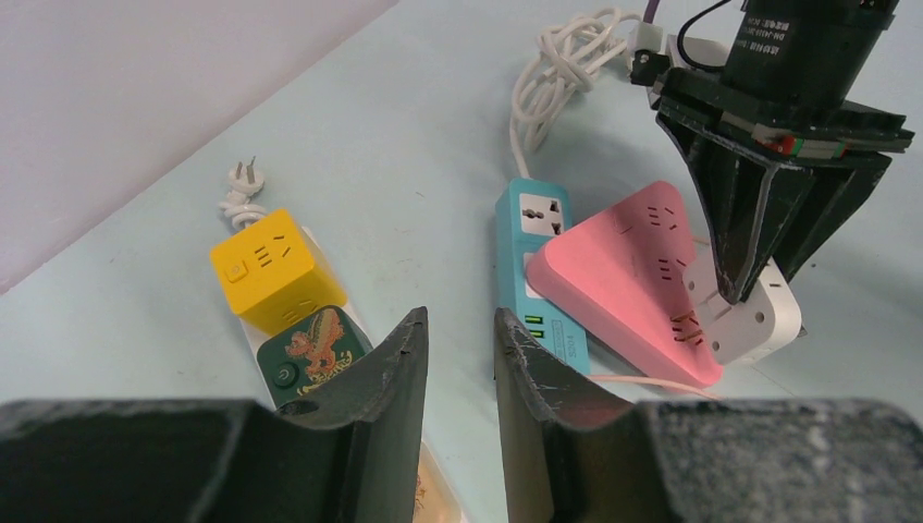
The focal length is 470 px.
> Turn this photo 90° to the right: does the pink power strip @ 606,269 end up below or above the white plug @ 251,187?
Below.
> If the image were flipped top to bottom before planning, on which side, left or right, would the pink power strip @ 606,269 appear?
Right.
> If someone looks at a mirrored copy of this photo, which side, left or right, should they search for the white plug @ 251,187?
Right.
